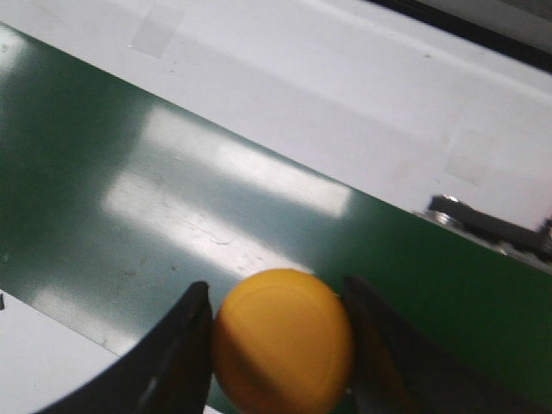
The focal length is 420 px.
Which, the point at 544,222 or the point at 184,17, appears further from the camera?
the point at 184,17

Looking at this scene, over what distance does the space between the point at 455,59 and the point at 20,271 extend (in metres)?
0.344

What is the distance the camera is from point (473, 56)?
0.338 meters

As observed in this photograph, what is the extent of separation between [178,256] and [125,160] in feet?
0.229

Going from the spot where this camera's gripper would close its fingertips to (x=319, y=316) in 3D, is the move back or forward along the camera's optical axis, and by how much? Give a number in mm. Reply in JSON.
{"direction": "back", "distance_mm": 20}

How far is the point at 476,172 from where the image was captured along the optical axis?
0.319m

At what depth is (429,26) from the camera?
0.347 meters

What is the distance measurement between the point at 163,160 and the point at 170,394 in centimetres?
20.8

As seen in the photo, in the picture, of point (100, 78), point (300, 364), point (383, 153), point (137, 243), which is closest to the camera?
point (300, 364)

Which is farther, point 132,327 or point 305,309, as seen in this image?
point 132,327

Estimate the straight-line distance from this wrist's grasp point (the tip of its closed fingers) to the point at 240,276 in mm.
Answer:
132

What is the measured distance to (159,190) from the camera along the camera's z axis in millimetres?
260

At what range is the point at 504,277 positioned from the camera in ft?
0.772

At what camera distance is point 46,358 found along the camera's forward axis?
0.315m

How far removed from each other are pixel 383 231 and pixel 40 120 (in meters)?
0.228

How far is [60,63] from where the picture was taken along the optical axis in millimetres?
285

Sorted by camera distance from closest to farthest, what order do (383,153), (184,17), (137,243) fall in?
(137,243) < (383,153) < (184,17)

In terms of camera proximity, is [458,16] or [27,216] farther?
[458,16]

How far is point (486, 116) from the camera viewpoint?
12.90 inches

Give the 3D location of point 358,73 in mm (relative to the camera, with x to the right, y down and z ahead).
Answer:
(68, -99, 342)

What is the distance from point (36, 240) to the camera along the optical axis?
0.261 m

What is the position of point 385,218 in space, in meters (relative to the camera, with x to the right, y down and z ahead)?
(0.065, 0.013, 0.246)

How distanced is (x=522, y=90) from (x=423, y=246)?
0.177 meters

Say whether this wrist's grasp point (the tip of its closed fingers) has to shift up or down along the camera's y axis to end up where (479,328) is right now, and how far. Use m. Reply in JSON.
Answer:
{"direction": "down", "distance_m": 0.039}

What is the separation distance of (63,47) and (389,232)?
30.9 centimetres

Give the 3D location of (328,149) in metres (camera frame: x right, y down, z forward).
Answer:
(0.043, -0.037, 0.330)

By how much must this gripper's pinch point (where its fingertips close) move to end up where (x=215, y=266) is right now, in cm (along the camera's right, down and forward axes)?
(-3.7, 0.8, 13.1)
